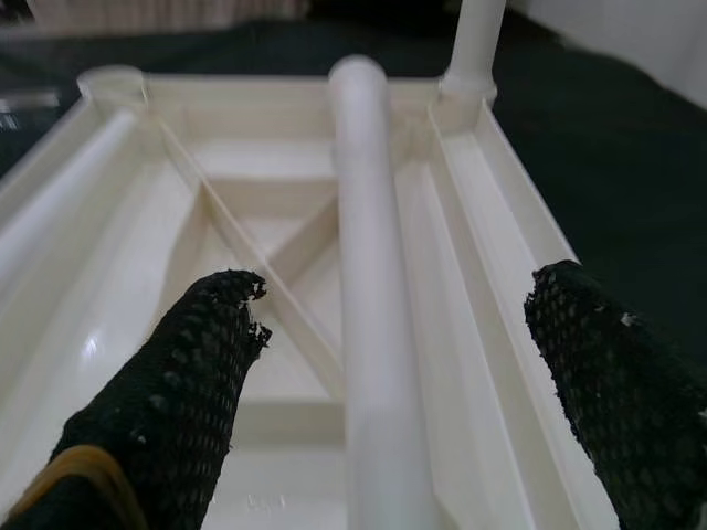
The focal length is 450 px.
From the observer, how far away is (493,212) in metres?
0.287

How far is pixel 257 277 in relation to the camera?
103mm

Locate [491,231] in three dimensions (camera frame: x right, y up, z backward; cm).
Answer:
(8.5, 1.8, -27.3)

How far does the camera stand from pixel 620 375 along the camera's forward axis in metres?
0.069

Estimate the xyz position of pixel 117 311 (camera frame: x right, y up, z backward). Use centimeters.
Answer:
(-12.1, -2.6, -23.7)

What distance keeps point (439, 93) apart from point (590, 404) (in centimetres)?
34.1

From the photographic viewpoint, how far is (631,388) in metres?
0.067

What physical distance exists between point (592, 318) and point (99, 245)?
0.896 ft

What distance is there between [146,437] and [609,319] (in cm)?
7.2

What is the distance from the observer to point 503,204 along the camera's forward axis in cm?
29.2

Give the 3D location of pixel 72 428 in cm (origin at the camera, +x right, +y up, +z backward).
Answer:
(-3.4, -2.1, -5.6)

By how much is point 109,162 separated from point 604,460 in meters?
0.325

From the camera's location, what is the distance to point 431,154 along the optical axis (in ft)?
1.148

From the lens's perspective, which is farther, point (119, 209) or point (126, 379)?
point (119, 209)

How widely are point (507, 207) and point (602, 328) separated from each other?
226 mm

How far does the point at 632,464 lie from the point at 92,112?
38.4 centimetres

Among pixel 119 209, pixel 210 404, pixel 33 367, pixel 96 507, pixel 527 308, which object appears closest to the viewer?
pixel 96 507

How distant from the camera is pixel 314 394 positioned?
19.9 centimetres

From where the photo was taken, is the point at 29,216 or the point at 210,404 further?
the point at 29,216

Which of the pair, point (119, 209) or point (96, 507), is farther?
point (119, 209)

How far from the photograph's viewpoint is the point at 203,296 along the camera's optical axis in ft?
0.271

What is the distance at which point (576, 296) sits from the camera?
3.28 inches

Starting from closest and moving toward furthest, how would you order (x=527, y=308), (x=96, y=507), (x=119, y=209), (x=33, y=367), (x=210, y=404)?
(x=96, y=507), (x=210, y=404), (x=527, y=308), (x=33, y=367), (x=119, y=209)
